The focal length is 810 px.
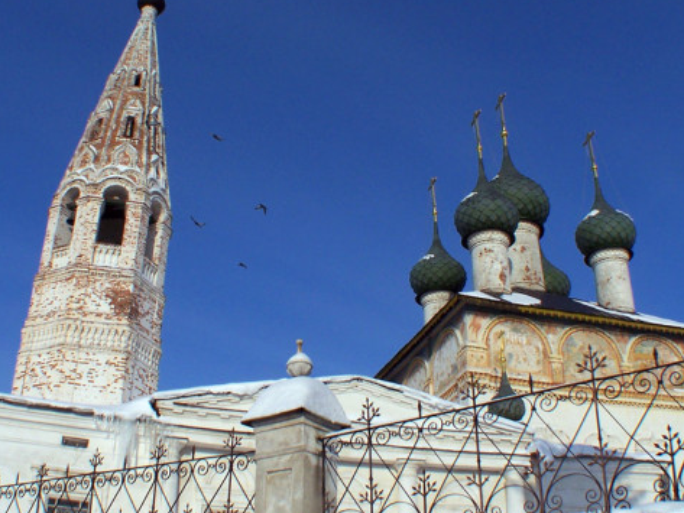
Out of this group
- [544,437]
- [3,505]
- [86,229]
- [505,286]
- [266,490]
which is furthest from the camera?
[86,229]

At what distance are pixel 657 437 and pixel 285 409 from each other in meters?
15.7

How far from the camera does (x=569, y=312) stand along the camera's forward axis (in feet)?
64.5

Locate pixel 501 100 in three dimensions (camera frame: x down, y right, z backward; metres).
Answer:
(-5.13, 5.22, -26.42)

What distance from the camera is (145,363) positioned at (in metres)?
24.9

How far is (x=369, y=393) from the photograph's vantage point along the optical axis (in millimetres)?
13947

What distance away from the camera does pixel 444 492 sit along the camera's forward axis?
1285 centimetres

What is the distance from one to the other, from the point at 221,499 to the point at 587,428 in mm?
10164

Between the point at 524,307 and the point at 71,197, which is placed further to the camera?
the point at 71,197

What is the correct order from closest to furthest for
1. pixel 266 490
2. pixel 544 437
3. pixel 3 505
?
pixel 266 490, pixel 3 505, pixel 544 437

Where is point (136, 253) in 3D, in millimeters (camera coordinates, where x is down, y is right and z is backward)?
(-92, -6357, -25035)

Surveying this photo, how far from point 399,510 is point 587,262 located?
13689mm

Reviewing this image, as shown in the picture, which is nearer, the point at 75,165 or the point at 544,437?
the point at 544,437

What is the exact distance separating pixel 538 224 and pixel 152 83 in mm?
15082

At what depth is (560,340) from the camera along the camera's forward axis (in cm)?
1964

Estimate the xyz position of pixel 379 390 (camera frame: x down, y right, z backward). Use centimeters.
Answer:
(232, 65, -1394)

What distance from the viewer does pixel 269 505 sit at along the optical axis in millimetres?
5352

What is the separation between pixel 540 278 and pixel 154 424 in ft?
45.2

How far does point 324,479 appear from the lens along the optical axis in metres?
5.43

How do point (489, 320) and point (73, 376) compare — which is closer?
point (489, 320)

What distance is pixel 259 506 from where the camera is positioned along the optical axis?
5.42 meters

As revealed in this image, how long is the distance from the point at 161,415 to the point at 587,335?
11617 mm

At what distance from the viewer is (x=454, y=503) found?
42.1 feet
